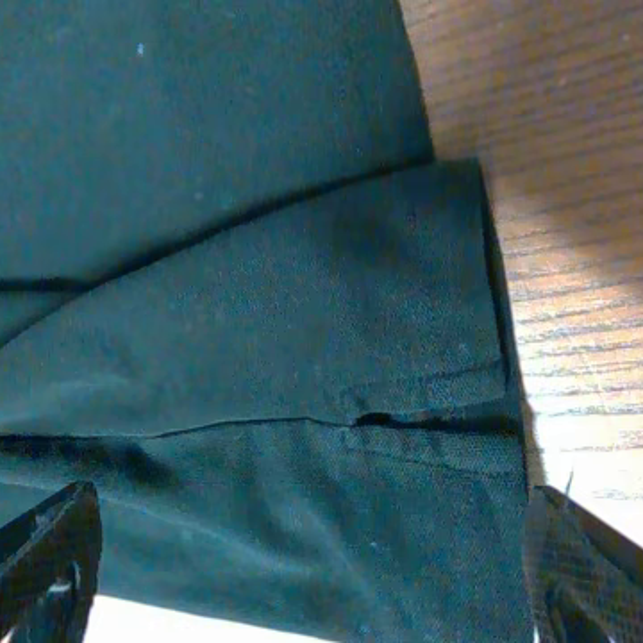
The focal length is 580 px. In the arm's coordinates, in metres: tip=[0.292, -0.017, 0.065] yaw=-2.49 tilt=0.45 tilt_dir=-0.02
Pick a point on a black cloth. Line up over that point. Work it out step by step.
Black cloth: at (54, 315)
Where the gripper would land: (410, 399)
Gap right in the picture ≈ -0.126 m
Gap up in the picture ≈ 0.018 m
Picture right, in the arm's axes = (cos(yaw), sin(yaw)) = (cos(-2.49), sin(-2.49)) = (-0.795, -0.606)
Picture up, in the arm's axes = (-sin(yaw), cos(yaw)) = (0.606, -0.795)
Move = gap right · picture right + gap up · picture up = -0.126 · (-0.795, -0.606) + 0.018 · (0.606, -0.795) = (0.111, 0.062) m
New position = tip + move = (0.292, -0.017) + (0.111, 0.062) = (0.403, 0.045) m
Length of the move = √(0.111² + 0.062²) = 0.127 m
Lined up to begin with (within 0.02 m)? 0.127 ≥ 0.02, so no
